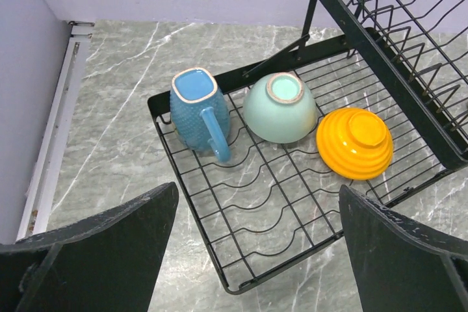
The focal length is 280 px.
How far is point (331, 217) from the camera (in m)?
0.426
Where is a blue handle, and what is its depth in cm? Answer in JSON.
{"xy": [217, 141], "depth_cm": 35.3}
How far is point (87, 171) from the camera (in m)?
0.416
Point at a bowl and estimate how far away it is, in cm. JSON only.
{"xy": [353, 134], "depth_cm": 40.0}
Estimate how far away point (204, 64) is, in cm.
51.1
